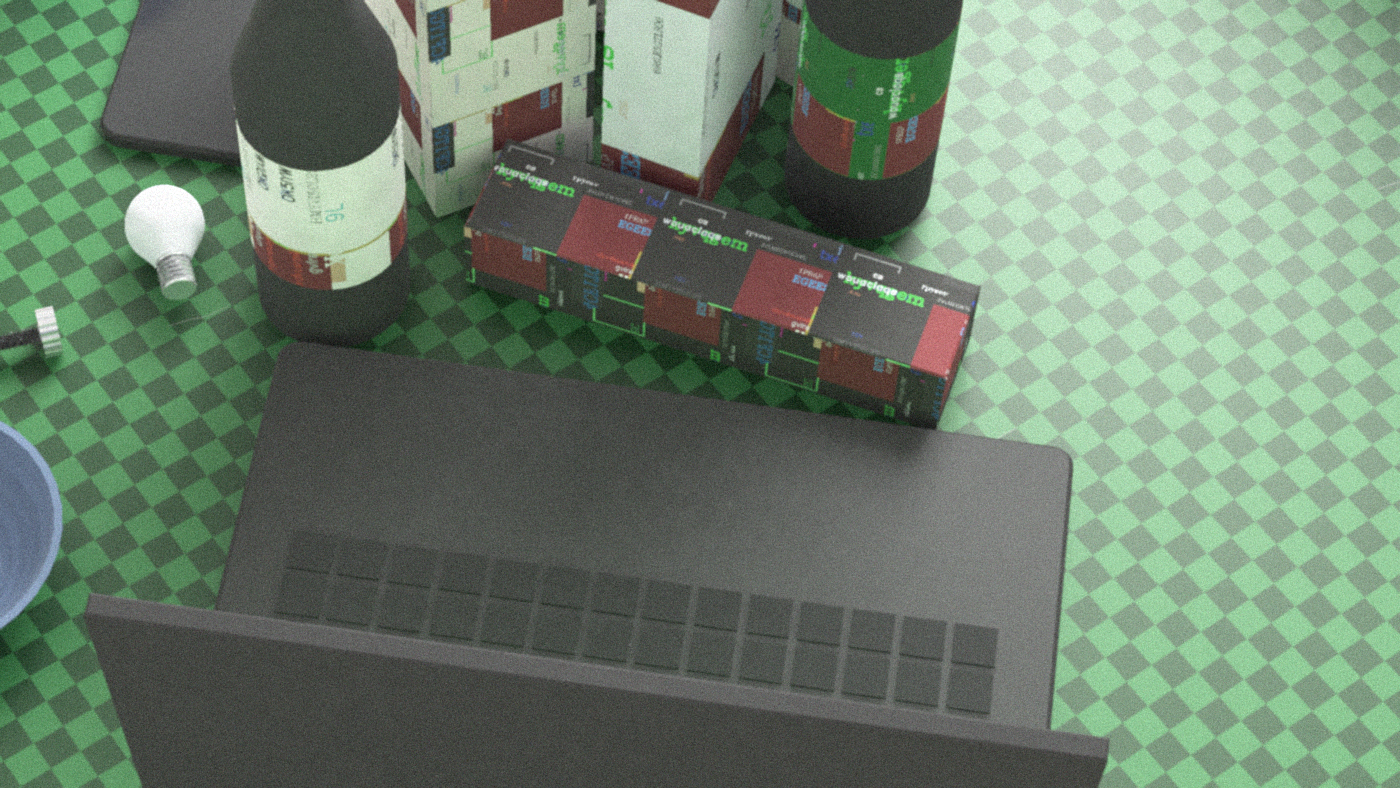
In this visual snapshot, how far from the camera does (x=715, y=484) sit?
1.216 m

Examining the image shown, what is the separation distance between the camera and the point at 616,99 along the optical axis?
1.239 meters

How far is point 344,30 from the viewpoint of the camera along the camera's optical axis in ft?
3.681

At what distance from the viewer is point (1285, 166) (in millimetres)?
1325

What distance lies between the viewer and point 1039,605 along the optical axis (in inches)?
47.01

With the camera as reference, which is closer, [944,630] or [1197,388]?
[944,630]

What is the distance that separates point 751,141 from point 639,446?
162mm

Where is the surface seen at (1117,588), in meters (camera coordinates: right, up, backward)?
(0.157, -0.073, -1.213)

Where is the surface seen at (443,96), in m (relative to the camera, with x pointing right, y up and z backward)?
(-0.098, 0.113, -1.229)

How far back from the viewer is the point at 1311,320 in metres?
1.283

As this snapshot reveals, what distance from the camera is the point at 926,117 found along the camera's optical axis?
1241mm

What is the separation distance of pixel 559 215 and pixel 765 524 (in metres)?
0.147

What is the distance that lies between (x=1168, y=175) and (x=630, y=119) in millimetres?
231

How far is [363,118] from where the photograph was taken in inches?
45.08

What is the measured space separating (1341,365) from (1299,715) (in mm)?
158
